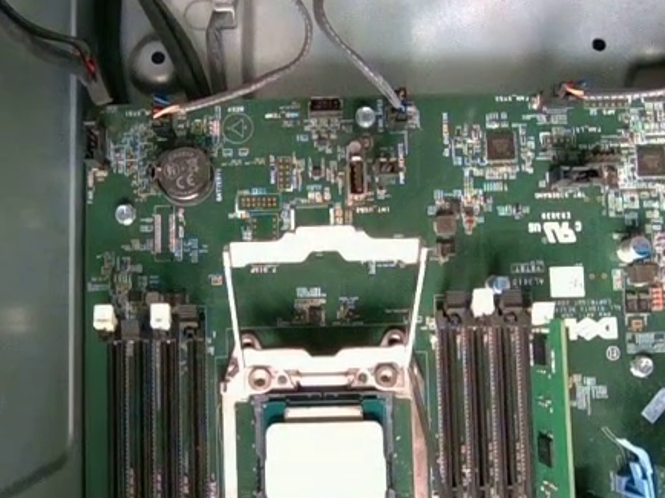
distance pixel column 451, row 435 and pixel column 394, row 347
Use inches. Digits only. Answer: 1.7
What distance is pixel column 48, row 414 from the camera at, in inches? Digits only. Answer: 7.7
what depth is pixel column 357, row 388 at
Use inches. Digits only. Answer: 8.8
